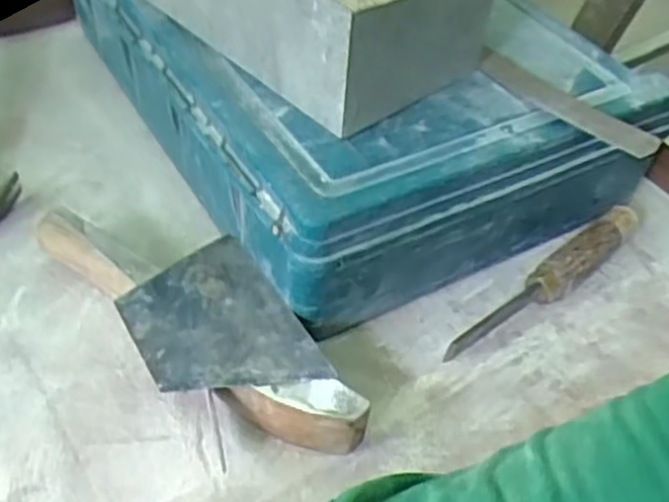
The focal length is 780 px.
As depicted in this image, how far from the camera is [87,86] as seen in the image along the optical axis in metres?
0.747

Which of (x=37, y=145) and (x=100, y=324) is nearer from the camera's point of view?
(x=100, y=324)

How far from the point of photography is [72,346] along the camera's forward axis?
52.5 cm

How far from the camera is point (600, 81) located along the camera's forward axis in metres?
0.574

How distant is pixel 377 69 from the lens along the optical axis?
0.492 meters

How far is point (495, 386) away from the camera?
20.41 inches

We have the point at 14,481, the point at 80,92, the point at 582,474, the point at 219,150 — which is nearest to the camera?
the point at 582,474

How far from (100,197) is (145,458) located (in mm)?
240

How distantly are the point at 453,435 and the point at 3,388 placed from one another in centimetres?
28.6

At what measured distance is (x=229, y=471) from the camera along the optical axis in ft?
1.520

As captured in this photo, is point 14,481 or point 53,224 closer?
point 14,481

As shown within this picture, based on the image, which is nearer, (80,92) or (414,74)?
(414,74)

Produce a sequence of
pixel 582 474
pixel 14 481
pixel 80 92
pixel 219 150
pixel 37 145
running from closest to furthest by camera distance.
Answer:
pixel 582 474 → pixel 14 481 → pixel 219 150 → pixel 37 145 → pixel 80 92

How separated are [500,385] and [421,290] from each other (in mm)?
89

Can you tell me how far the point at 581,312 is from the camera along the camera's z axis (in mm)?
568

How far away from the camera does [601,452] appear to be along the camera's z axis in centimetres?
27.4

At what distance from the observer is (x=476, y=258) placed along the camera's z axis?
1.870ft

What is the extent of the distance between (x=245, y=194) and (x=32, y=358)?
0.592 feet

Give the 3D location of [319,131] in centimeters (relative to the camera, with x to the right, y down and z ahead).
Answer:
(-1.0, -7.8, 51.0)

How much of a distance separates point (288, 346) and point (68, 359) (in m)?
0.151

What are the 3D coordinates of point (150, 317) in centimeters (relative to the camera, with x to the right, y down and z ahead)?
(-11.6, 4.2, 49.1)

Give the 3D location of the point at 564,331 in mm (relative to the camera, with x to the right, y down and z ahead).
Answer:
(166, 58, 555)
